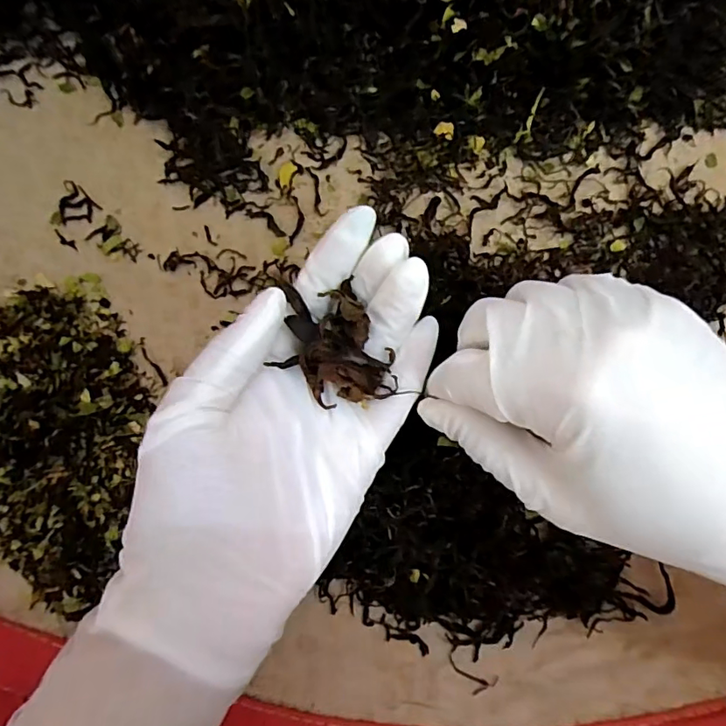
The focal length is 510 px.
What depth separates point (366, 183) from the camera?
0.276 meters

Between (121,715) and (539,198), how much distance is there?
0.278m

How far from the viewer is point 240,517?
168 mm

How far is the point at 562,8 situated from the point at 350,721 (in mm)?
337

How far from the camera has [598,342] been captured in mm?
149

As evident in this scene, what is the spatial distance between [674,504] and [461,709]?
159 millimetres

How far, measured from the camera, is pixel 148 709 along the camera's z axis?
0.533 feet

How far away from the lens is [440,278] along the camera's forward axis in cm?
25.5

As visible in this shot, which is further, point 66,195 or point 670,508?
point 66,195

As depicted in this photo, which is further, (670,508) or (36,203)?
(36,203)

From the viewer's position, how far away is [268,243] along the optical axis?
0.925 feet

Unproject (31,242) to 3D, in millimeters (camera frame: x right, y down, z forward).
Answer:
(-188, -68, 290)

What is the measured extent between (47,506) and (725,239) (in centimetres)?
36.6

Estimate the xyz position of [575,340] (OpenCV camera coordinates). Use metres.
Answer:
(0.063, -0.007, 0.153)

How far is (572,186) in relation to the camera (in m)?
0.266

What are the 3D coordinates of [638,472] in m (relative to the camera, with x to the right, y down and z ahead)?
(0.077, 0.031, 0.143)

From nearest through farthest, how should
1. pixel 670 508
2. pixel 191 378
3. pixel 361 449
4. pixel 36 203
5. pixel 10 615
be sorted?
pixel 670 508 < pixel 191 378 < pixel 361 449 < pixel 10 615 < pixel 36 203

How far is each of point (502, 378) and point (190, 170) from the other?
22.1 centimetres

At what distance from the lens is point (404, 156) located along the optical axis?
272 mm

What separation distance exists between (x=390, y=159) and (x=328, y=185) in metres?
0.036

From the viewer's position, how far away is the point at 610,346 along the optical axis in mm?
147

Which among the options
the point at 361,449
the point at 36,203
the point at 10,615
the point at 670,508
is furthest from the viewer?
the point at 36,203

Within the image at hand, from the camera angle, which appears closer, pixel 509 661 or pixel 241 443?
pixel 241 443
